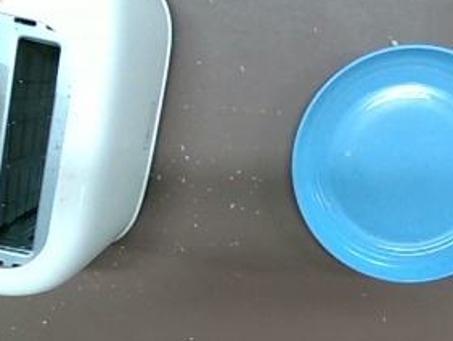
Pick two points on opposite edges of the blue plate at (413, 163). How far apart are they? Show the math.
Actual span ≈ 19.8 cm
Edges: (412, 45), (412, 282)
Span in the image = 282 − 45 = 237 px
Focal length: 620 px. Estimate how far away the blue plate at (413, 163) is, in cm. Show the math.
Depth = focal length × actual span ÷ span in the image = 620 × 19.8 ÷ 237 = 51.8 cm
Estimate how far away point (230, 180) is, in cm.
53.6
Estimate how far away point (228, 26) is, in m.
0.52
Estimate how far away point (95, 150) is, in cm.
37.2
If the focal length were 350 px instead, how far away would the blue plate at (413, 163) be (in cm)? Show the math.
Depth = focal length × actual span ÷ span in the image = 350 × 19.8 ÷ 237 = 29.2 cm
